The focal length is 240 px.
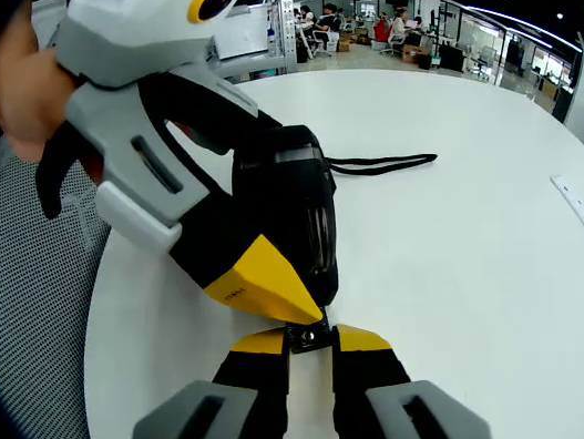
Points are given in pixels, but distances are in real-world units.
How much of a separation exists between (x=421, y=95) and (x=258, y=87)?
31.2 cm

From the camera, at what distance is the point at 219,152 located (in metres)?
0.157

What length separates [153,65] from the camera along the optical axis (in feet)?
0.251

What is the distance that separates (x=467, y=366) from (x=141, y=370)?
8.12 inches

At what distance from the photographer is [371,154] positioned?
22.2 cm

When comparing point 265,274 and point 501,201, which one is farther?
point 501,201

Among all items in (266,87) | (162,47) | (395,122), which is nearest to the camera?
(162,47)

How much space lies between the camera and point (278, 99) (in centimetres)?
34.6

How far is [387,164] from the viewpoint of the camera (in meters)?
0.209

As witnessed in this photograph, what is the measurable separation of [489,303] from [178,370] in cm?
20.7

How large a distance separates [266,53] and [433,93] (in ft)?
2.781

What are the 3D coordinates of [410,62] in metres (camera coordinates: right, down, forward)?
(2.030, -2.806, 3.071)

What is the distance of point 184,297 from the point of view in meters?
0.144

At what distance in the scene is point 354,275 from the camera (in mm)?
142

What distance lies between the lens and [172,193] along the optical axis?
0.072m

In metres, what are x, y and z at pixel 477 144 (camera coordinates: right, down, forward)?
(0.242, -0.101, 0.227)

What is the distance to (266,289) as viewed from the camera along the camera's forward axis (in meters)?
0.079

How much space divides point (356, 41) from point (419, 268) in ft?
18.962

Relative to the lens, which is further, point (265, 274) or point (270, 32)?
point (270, 32)

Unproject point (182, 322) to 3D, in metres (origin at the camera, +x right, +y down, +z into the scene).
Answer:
(-0.074, 0.067, 0.133)

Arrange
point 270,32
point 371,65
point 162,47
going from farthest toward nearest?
point 371,65 > point 270,32 > point 162,47

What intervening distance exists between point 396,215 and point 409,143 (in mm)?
117

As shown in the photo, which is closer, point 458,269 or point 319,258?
point 319,258
